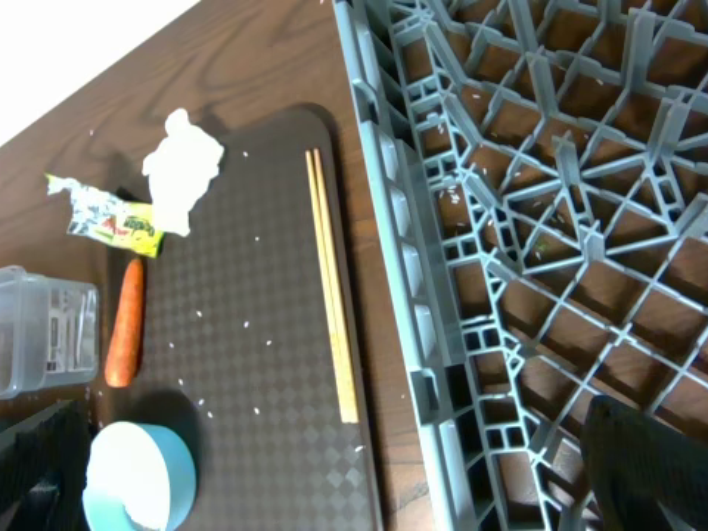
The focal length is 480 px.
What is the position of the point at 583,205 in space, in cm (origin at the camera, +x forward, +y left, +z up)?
(32.4, -15.3, 4.0)

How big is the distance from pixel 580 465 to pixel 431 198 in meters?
0.313

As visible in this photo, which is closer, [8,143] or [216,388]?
[216,388]

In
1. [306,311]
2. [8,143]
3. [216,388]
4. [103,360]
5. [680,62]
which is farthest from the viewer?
[8,143]

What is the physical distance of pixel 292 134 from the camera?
451 millimetres

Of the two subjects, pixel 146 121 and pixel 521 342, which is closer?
pixel 521 342

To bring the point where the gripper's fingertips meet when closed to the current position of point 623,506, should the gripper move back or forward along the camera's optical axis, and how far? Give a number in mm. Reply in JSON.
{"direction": "back", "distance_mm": 38}

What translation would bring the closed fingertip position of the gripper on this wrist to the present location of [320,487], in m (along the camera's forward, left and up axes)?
(0.298, 0.024, -0.148)

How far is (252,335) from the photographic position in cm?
44.3

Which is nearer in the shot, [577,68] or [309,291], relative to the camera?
[577,68]

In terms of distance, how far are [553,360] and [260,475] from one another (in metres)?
0.267

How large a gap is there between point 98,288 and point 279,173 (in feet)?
0.914

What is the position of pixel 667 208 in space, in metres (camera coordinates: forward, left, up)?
(0.298, -0.193, 0.035)

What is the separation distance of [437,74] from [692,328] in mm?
249

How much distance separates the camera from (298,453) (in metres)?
0.406

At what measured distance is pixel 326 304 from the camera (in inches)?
16.16

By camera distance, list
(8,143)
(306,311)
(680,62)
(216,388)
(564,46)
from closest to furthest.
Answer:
(680,62), (564,46), (306,311), (216,388), (8,143)

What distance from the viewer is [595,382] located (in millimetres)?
314

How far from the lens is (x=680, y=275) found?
301mm

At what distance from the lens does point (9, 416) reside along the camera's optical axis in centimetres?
60.0

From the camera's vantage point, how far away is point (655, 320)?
0.995 ft

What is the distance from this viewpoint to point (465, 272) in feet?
1.179

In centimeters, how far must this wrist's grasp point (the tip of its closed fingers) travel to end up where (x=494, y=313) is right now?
26.3

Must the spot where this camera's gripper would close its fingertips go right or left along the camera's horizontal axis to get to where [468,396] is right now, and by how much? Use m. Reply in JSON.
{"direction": "right", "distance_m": 0.083}

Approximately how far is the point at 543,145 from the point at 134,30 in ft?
1.623

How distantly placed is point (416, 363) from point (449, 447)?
5.1cm

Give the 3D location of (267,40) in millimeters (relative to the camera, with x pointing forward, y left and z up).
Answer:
(486, 89, 231)
